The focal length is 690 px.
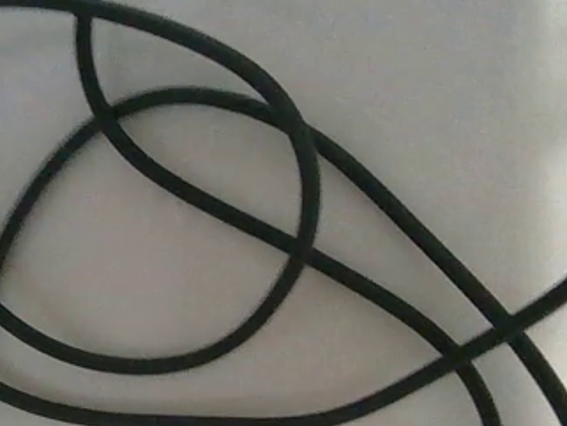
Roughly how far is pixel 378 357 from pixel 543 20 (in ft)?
0.20

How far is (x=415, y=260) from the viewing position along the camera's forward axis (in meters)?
0.12

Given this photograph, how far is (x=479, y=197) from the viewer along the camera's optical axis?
12.1 cm

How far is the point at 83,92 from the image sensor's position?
12.2cm

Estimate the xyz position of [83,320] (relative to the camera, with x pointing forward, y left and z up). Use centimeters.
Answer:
(12.3, 3.7, -2.0)

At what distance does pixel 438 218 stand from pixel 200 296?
0.04 m

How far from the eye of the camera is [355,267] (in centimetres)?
12.2

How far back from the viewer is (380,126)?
4.80 inches

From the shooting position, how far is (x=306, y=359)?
0.400ft

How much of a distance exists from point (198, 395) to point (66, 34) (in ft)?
0.23

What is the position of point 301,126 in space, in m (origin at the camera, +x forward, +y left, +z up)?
(0.120, -0.003, 0.014)

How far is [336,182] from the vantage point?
12.2cm

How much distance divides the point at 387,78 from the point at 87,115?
52 mm

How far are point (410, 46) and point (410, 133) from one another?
0.046ft

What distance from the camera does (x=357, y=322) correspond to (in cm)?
12.2

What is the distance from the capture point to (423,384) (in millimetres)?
119

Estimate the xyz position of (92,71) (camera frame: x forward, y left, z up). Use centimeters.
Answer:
(12.0, 3.3, 2.5)
